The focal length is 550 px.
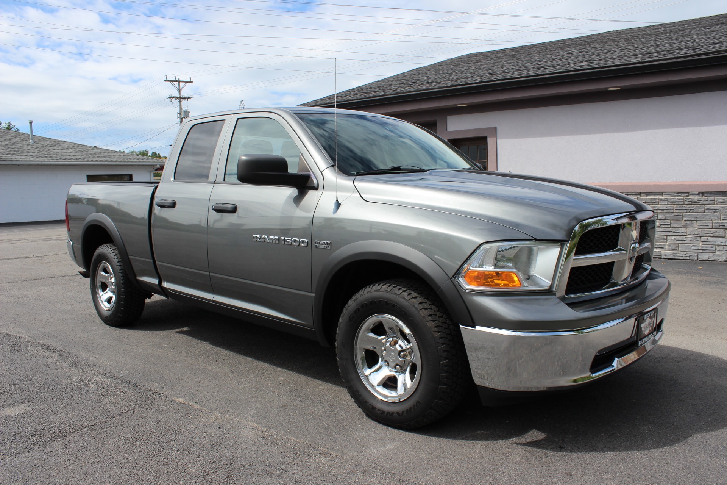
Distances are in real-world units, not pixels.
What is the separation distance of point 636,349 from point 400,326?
1.31 meters

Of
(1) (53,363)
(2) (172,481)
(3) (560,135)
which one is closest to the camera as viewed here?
(2) (172,481)

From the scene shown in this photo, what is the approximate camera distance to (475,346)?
9.14 feet

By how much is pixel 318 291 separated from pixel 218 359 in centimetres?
151

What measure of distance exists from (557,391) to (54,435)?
9.18 ft

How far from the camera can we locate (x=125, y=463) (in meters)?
2.85

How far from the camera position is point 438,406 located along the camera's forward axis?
299 centimetres

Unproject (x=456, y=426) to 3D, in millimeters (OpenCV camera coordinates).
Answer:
(546, 1077, 3236)

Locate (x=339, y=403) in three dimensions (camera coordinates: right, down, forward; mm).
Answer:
(-155, 1055, 3609)

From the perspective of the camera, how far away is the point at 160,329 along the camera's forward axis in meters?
5.48

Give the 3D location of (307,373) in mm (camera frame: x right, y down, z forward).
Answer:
(-424, 993, 4184)

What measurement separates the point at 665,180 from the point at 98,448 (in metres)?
9.65

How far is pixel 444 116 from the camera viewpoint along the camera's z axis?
1193 centimetres

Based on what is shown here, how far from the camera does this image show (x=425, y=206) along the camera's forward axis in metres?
3.06

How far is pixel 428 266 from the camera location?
2.91 m

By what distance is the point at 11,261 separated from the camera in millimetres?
11117

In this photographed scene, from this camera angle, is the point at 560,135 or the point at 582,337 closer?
the point at 582,337

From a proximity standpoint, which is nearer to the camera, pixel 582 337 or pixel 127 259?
pixel 582 337

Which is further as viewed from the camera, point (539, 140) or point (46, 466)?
point (539, 140)

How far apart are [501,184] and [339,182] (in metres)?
1.01

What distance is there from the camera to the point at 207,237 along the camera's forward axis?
421cm

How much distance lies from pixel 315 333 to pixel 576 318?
168cm

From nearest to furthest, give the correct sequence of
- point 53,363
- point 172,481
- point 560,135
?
point 172,481, point 53,363, point 560,135
